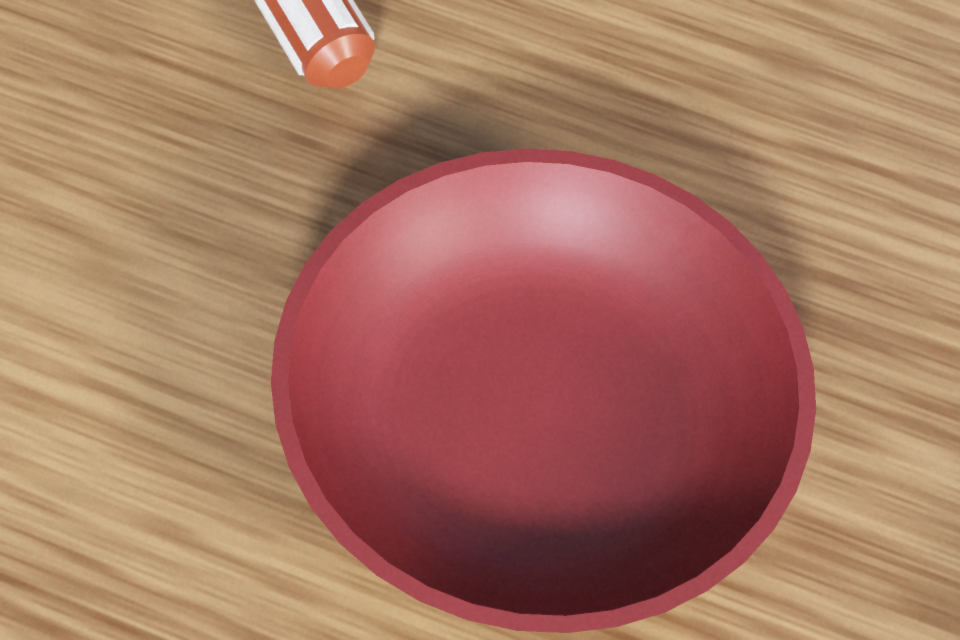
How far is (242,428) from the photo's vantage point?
0.368 metres

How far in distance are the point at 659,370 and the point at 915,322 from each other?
0.172 feet

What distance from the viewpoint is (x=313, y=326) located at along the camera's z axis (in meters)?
0.361

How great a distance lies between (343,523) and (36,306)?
0.264 feet

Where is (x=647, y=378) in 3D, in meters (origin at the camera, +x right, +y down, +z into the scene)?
(0.031, 0.011, 0.373)

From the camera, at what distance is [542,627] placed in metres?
0.331

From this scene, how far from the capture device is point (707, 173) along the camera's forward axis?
401mm

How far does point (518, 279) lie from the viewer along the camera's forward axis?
38.1 cm

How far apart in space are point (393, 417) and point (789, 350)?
72 millimetres

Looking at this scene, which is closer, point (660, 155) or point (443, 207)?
point (443, 207)

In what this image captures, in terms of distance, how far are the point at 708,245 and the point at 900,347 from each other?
4.4cm

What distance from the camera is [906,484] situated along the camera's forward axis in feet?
1.213

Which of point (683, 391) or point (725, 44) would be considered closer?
point (683, 391)

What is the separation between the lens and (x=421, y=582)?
13.15 inches

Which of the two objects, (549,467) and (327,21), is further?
(327,21)

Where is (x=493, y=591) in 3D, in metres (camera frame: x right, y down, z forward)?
(0.002, 0.046, 0.343)

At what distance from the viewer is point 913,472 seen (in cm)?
37.1
